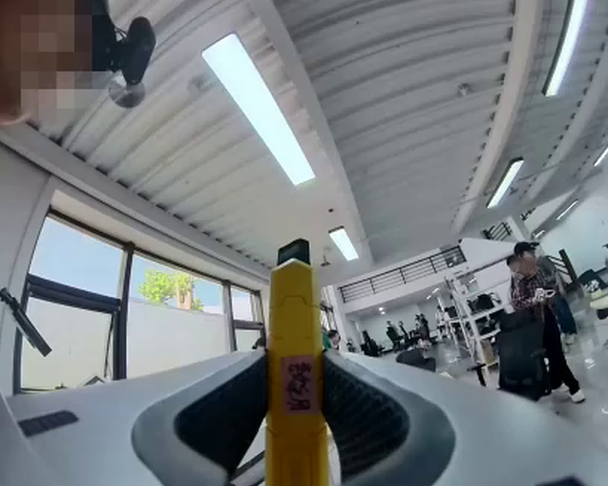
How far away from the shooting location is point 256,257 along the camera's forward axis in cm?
381.1

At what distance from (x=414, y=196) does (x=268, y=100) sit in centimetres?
264.0

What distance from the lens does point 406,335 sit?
581.5 centimetres

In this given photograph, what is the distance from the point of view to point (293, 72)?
117.4 cm

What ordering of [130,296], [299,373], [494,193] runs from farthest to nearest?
[494,193] → [130,296] → [299,373]

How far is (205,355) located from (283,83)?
10.163 feet

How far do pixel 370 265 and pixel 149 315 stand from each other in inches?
154.10

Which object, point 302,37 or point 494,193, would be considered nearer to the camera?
point 302,37

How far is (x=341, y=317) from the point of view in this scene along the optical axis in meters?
5.74

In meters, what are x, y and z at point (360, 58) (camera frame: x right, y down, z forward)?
(0.411, -1.309, 1.340)

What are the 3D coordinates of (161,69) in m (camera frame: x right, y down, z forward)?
(-0.899, -1.124, 1.090)

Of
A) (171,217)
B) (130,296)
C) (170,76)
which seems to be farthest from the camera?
(171,217)

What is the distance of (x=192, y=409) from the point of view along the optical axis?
0.222 feet

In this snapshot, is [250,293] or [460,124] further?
[250,293]

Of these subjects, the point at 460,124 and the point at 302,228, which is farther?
the point at 302,228

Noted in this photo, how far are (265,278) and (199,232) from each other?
5.582ft

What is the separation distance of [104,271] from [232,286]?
6.986 feet

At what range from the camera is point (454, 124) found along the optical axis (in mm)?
1988

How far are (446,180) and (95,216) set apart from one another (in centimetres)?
415.4

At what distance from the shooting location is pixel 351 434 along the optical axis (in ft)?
0.26

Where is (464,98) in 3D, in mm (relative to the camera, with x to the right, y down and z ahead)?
(1548, -1382, 1722)

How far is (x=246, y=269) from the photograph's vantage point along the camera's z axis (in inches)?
141.47

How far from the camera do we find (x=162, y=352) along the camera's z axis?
6.760 feet
